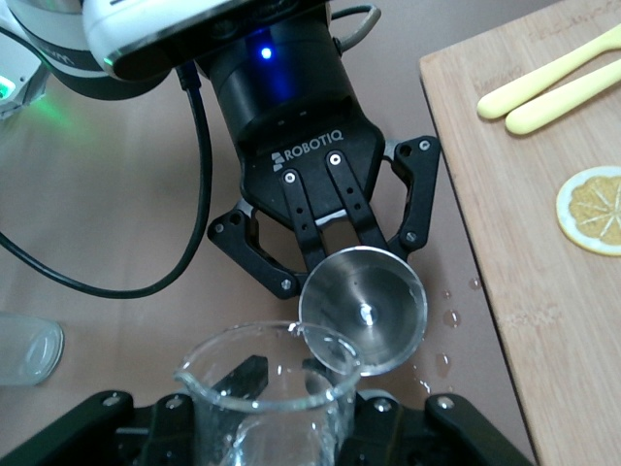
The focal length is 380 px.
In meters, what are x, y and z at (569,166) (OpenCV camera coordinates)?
(0.171, -0.046, 0.249)

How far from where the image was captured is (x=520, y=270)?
0.785 ft

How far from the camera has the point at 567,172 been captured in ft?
0.814

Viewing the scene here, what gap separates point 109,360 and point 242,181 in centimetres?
28.6

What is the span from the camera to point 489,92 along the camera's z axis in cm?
29.3

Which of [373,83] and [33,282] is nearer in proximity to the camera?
[373,83]

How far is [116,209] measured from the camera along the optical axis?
466 mm

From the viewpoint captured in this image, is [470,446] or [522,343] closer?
[470,446]

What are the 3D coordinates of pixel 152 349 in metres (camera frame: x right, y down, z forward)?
(-0.156, 0.111, 0.363)

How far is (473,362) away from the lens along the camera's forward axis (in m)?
0.247

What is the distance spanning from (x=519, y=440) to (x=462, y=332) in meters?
0.069

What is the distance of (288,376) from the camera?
0.491 ft

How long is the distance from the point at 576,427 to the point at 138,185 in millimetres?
476

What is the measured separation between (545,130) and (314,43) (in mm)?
181

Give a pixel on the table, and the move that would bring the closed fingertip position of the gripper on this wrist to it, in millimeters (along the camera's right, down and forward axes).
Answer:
[116,165], offset (-253, -153, 338)

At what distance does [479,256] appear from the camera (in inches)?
9.98

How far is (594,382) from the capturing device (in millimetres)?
204

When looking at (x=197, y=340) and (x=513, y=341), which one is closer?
(x=513, y=341)
